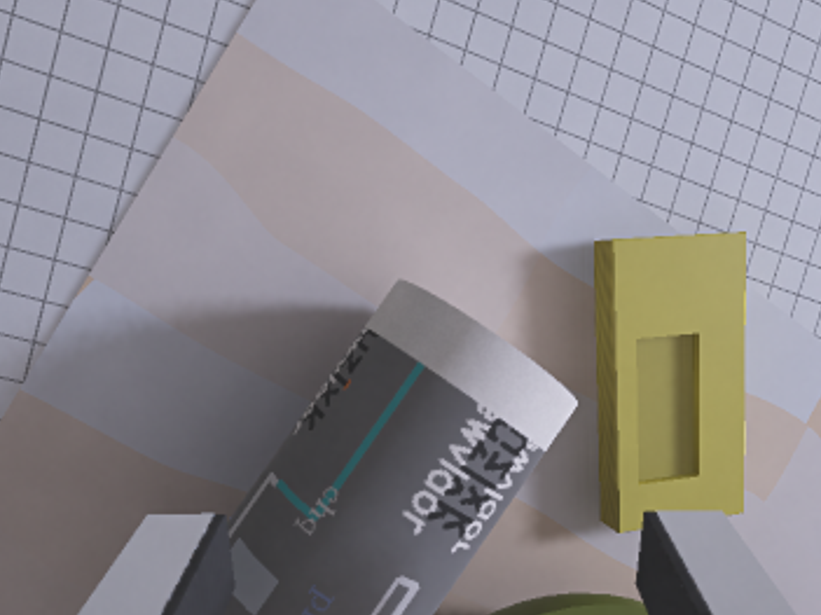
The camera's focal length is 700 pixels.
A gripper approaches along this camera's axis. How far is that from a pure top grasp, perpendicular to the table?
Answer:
12 deg.
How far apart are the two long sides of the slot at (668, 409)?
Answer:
0.022 m.
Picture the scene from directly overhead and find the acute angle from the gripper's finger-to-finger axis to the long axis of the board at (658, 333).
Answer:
87 deg.
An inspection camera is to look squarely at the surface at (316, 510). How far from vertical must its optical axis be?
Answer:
38 deg.
